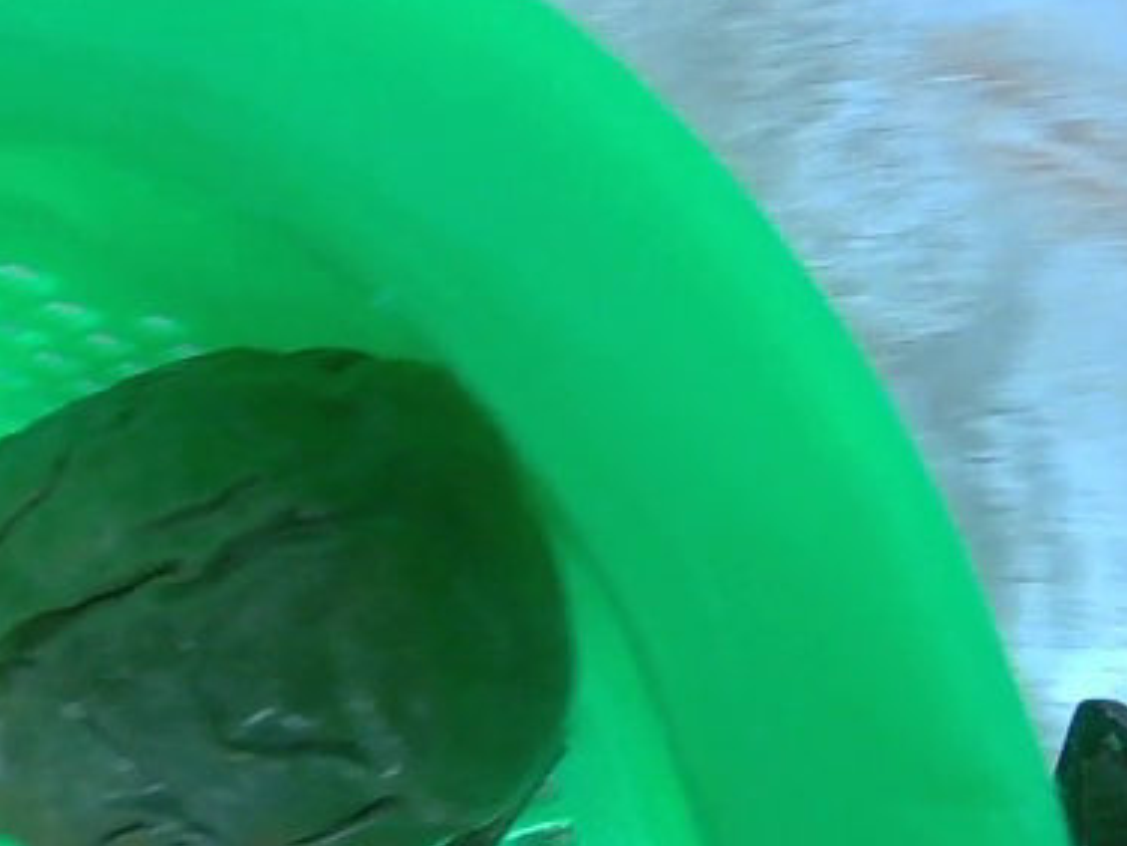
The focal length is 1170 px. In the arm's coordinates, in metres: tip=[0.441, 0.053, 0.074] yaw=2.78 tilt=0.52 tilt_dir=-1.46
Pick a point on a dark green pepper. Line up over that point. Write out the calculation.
Dark green pepper: pixel (228, 629)
Spot straight below the gripper: (530, 704)
Gap right in the image ≈ -0.028 m
Gap up in the image ≈ 0.008 m
Image right, in the arm's axes = (cos(yaw), sin(yaw)) = (cos(2.78), sin(2.78)) = (-0.935, 0.354)
Image up, in the arm's axes = (-sin(yaw), cos(yaw)) = (-0.354, -0.935)
Move = gap right * image right + gap up * image up = -0.028 * (-0.935, 0.354) + 0.008 * (-0.354, -0.935) = (0.023, -0.017) m
New position = tip + move = (0.441, 0.053) + (0.023, -0.017) = (0.464, 0.036) m
Distance to move = sqrt(0.023^2 + (-0.017)^2) = 0.029 m
Lined up already (within 0.02 m)? 0.029 >= 0.02, so no
